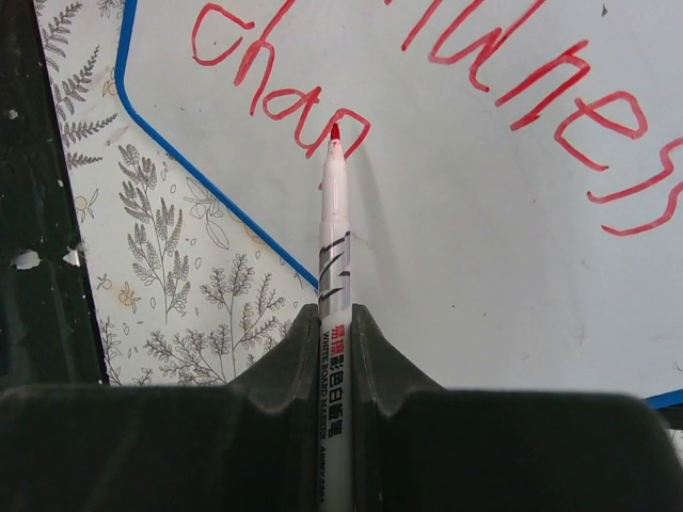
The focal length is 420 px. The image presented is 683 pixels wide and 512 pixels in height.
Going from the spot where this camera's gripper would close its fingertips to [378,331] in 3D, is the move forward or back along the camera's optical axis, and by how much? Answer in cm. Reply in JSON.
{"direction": "back", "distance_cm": 3.7}

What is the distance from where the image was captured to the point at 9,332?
258 mm

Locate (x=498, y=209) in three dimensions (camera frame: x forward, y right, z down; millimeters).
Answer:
(163, 61, -20)

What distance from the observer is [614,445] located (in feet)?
0.098

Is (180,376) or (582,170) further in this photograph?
(180,376)

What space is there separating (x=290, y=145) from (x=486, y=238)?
9.6 cm

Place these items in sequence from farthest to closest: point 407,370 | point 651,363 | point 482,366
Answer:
point 482,366, point 651,363, point 407,370

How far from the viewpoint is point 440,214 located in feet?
0.579

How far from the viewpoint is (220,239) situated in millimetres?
253

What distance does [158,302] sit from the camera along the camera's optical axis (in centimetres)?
25.4

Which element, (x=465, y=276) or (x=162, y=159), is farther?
(x=162, y=159)

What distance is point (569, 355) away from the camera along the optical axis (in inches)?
7.21

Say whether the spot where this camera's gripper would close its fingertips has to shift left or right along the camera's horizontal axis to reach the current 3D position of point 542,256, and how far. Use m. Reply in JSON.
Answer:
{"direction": "right", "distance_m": 0.081}

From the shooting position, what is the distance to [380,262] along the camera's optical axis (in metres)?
0.205

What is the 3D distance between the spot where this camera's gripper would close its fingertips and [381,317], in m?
0.080

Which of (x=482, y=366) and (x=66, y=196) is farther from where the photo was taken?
(x=66, y=196)

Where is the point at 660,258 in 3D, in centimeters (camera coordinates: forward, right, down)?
(14.5, 11.2, -0.1)

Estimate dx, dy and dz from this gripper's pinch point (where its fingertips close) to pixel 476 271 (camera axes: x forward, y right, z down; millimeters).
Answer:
(33, 60, -14)

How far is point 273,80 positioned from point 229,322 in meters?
0.142

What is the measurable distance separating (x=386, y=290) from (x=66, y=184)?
0.208 meters

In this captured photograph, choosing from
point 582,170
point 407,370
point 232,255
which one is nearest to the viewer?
point 407,370

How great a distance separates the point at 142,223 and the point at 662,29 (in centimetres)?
25.5

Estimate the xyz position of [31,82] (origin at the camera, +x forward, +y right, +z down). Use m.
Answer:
(0.258, -0.193, -0.111)

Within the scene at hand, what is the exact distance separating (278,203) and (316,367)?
0.459 ft

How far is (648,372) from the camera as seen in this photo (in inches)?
6.69

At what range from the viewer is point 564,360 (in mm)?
185

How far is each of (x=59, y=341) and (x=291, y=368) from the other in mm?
240
